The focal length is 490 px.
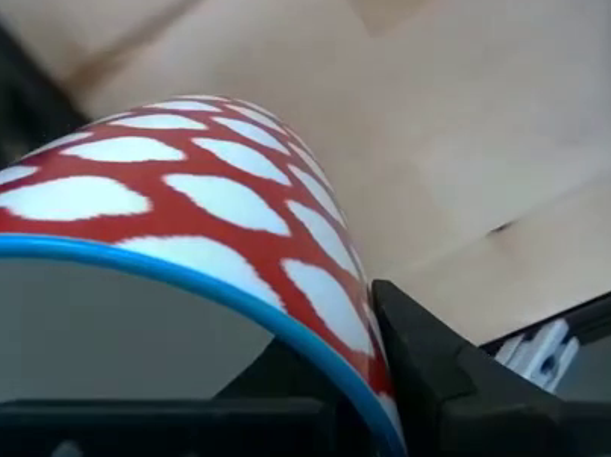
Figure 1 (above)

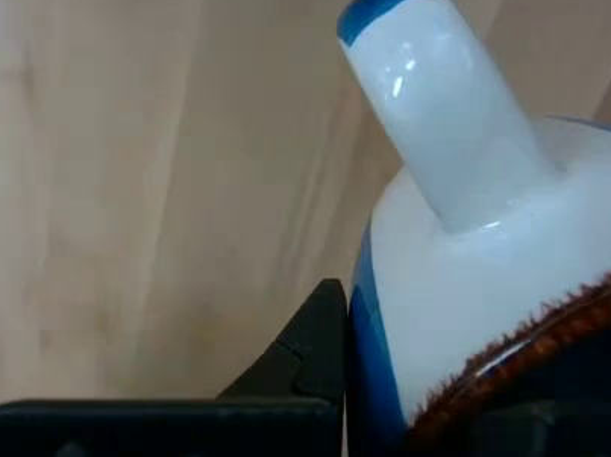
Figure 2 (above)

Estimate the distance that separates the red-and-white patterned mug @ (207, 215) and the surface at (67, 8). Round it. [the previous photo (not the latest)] approx. 6 inches
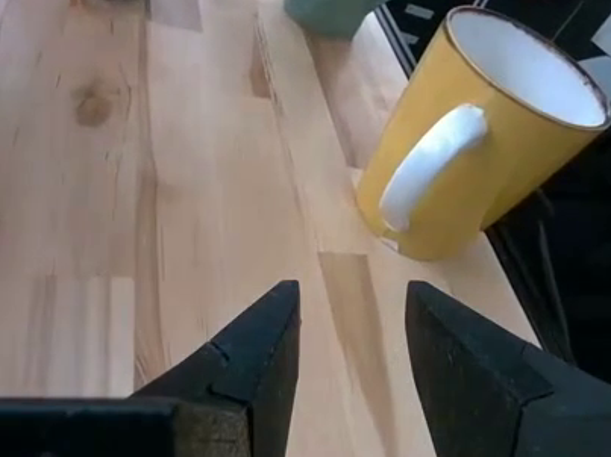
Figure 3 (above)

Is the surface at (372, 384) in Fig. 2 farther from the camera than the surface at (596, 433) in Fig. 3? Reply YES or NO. YES
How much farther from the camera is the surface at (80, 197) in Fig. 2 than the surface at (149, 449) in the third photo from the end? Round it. 6 inches
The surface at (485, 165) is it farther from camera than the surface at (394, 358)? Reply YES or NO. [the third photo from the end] YES
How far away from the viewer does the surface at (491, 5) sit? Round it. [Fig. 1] approx. 6 inches
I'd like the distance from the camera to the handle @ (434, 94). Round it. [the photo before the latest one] approx. 2 inches
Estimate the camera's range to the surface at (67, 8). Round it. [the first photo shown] approx. 7 inches
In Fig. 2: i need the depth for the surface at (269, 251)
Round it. approx. 8 inches
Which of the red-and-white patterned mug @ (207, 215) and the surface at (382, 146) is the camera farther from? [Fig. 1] the surface at (382, 146)
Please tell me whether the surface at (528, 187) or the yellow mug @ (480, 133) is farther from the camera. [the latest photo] the surface at (528, 187)
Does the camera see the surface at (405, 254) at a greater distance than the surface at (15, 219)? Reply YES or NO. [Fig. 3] YES
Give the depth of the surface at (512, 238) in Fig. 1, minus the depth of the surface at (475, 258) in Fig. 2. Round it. 5 inches
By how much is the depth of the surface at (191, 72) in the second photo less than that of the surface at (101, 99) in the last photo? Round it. 4 inches
